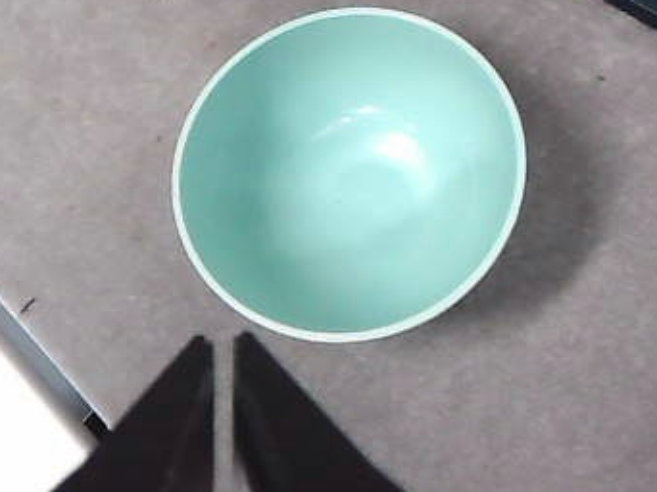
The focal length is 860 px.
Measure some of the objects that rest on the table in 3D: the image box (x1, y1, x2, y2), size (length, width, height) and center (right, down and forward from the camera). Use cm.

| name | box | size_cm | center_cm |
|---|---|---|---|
| mint green bowl | [173, 8, 526, 342] | [12.2, 11.8, 3.9] | [0.6, -2.5, 33.0] |

